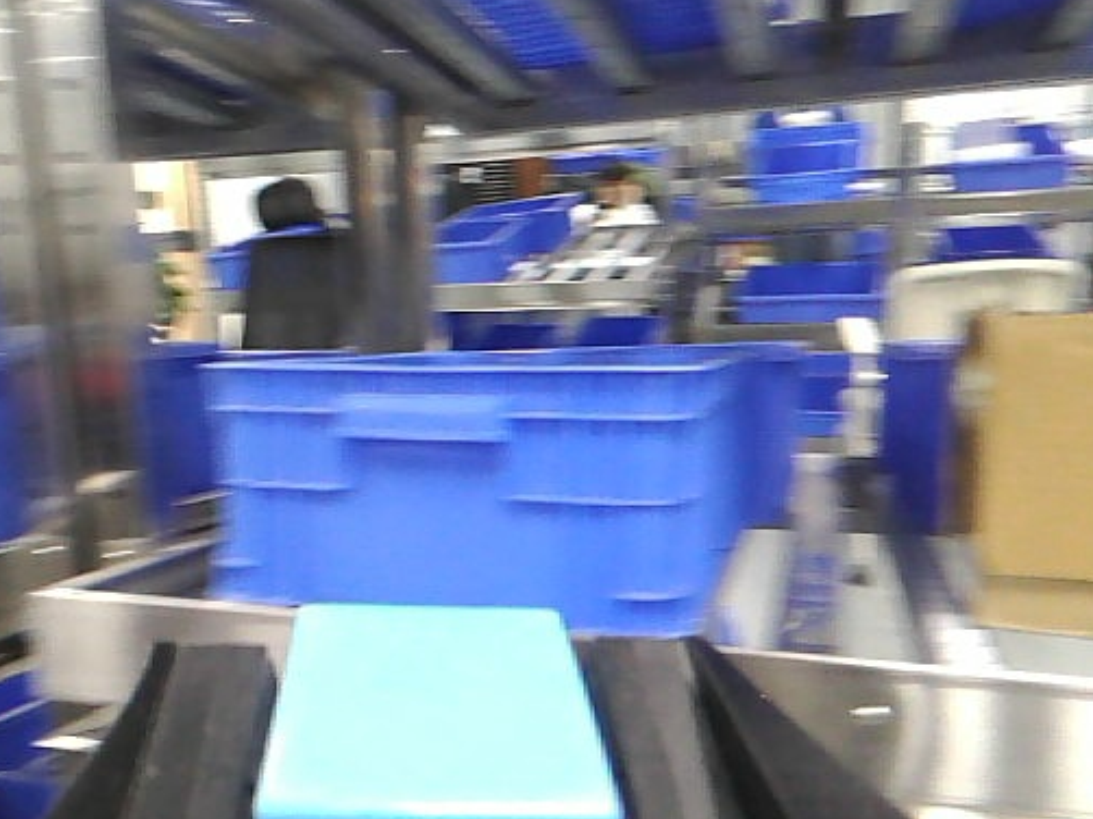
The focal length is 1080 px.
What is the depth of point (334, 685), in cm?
10.4
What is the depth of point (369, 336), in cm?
134.5
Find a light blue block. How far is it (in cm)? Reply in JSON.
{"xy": [436, 711], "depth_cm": 10.0}
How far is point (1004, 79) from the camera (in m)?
1.09
